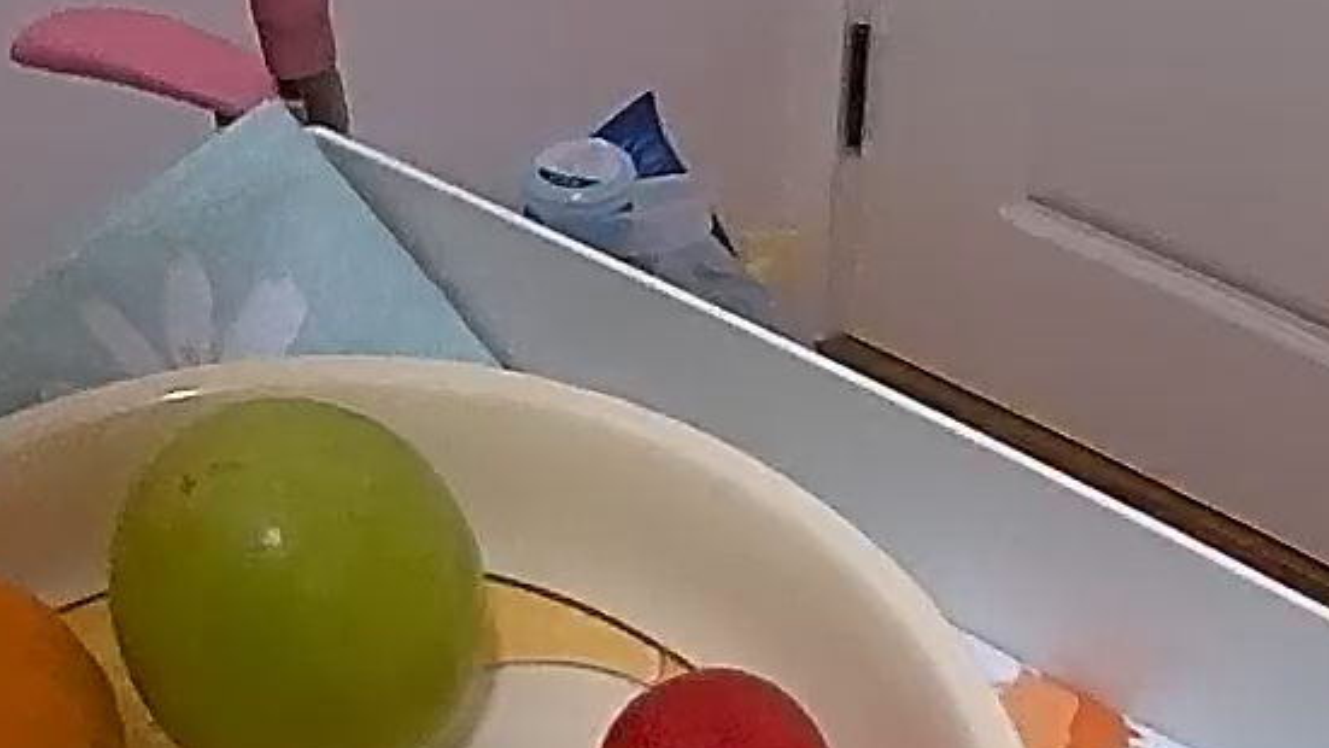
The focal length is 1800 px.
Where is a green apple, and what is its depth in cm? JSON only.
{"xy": [285, 575], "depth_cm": 22.8}
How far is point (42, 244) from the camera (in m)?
0.877
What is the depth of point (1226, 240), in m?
1.226
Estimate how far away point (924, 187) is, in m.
1.380
